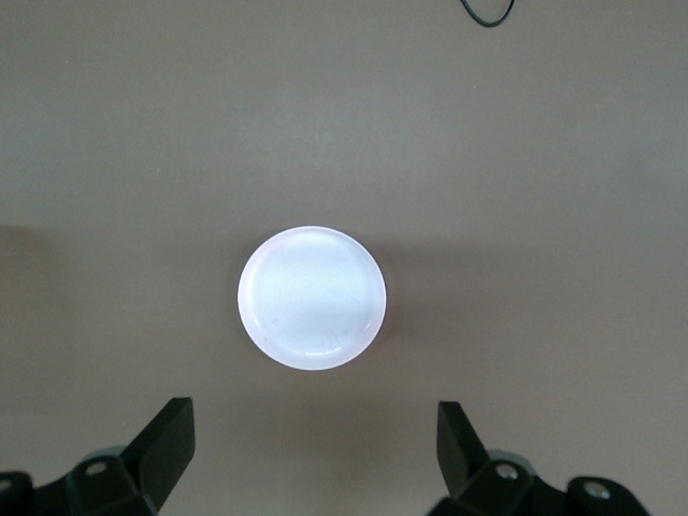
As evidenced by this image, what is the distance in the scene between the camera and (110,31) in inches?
19.17

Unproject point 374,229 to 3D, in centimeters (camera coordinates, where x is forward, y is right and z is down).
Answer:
(52.3, 3.5, -3.8)

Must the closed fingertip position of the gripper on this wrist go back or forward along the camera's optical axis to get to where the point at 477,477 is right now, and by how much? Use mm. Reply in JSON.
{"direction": "back", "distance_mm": 60}

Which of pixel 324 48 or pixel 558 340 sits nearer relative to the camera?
pixel 324 48

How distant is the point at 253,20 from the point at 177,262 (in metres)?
0.307

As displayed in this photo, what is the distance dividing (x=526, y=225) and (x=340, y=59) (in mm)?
304

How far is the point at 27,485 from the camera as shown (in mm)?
107

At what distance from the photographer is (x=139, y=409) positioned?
0.563m

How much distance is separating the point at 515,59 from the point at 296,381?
19.11 inches

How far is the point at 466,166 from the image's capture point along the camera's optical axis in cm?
50.9

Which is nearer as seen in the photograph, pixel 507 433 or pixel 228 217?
pixel 228 217

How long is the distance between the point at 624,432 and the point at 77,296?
0.753 metres

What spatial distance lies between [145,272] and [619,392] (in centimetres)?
64.7

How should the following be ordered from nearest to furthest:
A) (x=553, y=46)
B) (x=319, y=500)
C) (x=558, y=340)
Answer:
1. (x=553, y=46)
2. (x=558, y=340)
3. (x=319, y=500)

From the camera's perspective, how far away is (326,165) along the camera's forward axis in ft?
1.674

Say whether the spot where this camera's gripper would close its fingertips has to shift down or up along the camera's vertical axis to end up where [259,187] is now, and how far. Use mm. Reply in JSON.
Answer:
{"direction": "up", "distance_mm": 149}

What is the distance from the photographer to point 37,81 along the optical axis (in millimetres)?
496

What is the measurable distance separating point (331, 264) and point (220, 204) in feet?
0.516

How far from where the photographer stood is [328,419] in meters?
0.563

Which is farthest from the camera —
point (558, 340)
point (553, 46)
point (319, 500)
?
point (319, 500)

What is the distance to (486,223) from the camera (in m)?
0.520

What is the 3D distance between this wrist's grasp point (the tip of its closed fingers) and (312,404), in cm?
42.0

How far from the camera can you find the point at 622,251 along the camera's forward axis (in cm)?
52.5

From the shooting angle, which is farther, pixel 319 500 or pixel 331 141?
pixel 319 500

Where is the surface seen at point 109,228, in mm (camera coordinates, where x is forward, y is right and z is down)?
(524, -302, -40)

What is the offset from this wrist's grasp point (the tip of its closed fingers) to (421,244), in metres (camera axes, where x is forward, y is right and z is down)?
(0.361, 0.105, -0.079)

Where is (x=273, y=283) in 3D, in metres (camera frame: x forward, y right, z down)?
(0.530, -0.093, 0.030)
